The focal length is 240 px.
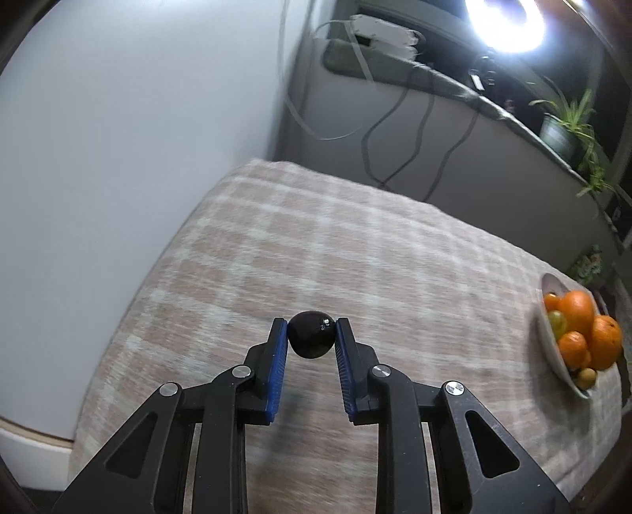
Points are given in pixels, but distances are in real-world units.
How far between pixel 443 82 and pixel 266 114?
369mm

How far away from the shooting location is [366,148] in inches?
18.69

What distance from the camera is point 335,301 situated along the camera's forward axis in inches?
6.54

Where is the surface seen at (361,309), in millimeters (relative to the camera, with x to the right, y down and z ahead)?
(35, 32, 166)

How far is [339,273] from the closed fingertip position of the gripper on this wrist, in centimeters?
6.4

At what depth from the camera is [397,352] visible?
0.483ft

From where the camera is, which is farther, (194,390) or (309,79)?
(309,79)

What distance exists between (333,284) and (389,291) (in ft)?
0.150

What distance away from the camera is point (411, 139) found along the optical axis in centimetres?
44.1

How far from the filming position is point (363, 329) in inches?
6.11

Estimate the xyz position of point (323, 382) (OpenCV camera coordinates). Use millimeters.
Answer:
(7, 68, 127)

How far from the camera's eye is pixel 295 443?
0.100 meters

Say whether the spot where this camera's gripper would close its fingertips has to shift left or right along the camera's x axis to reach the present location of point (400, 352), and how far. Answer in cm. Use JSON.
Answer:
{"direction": "right", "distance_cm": 6.0}

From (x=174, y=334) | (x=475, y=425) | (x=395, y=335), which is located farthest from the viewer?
(x=395, y=335)

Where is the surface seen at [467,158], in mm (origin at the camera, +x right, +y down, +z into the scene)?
(367, -246, 445)

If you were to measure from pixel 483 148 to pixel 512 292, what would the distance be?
1.311ft

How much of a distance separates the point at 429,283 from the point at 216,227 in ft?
0.624

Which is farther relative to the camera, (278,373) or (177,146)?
(177,146)

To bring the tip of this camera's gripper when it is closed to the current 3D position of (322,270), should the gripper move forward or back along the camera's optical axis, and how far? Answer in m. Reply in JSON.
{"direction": "forward", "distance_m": 0.053}

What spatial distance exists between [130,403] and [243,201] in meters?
0.192

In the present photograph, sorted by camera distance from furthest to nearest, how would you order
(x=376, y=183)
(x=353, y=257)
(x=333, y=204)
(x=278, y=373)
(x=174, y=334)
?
(x=376, y=183), (x=333, y=204), (x=353, y=257), (x=174, y=334), (x=278, y=373)

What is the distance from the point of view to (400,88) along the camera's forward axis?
368 millimetres

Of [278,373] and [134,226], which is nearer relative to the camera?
[278,373]

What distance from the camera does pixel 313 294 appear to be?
16.7cm

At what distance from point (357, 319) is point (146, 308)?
0.145m

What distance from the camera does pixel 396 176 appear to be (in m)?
0.511

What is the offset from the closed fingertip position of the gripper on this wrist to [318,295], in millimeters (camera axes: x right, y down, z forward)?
(5, -12, 36)
